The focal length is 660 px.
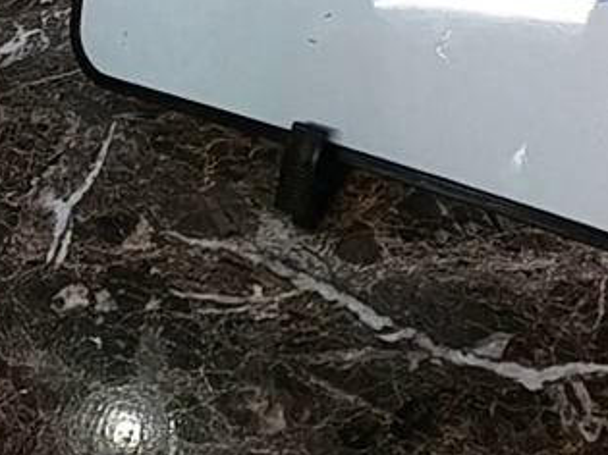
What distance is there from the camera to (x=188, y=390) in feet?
0.724

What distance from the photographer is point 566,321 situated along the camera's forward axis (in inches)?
8.20

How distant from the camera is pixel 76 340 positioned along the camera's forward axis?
23.6 centimetres

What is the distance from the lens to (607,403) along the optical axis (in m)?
0.194

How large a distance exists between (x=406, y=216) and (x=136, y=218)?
10.5cm

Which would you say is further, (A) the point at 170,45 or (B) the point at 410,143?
(A) the point at 170,45

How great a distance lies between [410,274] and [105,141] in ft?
0.471

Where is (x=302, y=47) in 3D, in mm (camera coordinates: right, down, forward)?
(0, -61, 219)

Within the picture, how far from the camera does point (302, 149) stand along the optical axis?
21.7cm

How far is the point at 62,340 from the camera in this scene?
23.7 centimetres

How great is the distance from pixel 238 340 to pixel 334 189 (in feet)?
0.217

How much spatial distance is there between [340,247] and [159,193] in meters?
0.078

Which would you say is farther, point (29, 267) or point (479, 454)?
point (29, 267)

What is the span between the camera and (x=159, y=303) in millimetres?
237

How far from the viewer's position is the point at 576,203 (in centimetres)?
19.2

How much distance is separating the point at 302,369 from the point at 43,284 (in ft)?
0.362

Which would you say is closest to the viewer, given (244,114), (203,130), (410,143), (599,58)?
(599,58)

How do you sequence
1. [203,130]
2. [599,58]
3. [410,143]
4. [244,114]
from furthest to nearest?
[203,130] > [244,114] > [410,143] > [599,58]

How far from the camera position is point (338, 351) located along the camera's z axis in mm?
218

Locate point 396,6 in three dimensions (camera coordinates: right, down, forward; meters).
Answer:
(0.030, -0.069, 0.201)

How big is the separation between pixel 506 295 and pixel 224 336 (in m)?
0.098

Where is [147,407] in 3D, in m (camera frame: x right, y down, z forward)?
(-0.053, 0.063, 0.220)
